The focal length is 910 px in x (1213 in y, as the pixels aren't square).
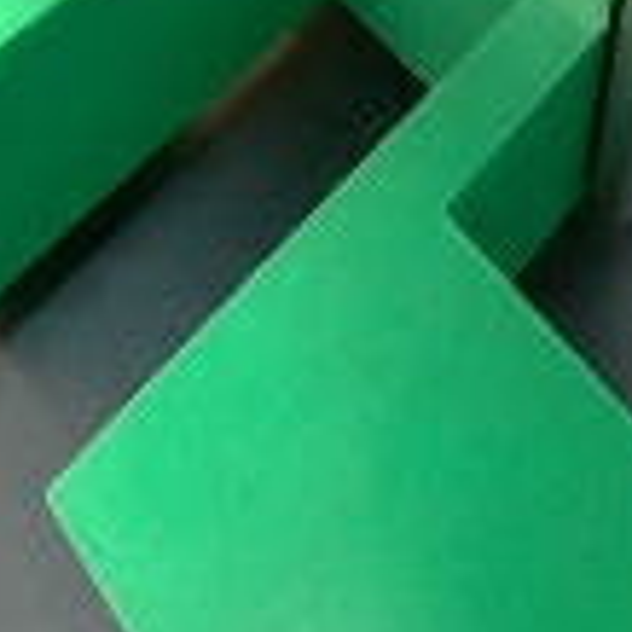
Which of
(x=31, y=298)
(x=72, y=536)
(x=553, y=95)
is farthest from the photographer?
(x=31, y=298)

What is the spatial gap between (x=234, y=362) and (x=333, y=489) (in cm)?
1.6

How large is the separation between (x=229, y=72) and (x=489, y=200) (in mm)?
61

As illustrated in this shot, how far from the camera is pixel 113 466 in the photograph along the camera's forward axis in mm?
99

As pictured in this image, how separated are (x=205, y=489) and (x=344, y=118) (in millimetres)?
69

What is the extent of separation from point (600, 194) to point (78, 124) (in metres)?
0.08

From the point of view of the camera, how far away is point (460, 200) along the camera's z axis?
0.369ft

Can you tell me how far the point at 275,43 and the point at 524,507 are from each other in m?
0.09

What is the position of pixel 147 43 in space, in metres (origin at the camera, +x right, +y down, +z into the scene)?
(-0.026, -0.032, 0.144)

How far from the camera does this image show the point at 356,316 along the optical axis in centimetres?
10.5

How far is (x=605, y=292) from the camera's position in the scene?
0.14 metres

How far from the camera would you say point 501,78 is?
117 mm

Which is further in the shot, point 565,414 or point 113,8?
point 113,8

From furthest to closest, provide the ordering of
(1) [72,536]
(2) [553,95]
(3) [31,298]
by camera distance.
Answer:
(3) [31,298], (2) [553,95], (1) [72,536]

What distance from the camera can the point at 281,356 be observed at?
10.3cm

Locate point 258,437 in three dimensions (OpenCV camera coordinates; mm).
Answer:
(-6, 9, 99)

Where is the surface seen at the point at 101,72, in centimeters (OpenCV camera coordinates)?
(-3.3, -2.8, 14.1)

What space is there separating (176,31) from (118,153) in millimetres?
18

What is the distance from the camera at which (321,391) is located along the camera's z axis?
0.332 feet

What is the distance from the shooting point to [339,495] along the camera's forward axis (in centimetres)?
9.6

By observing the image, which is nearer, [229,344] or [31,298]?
[229,344]

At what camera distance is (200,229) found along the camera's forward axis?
0.15 meters

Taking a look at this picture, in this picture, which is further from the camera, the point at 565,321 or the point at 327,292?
the point at 565,321
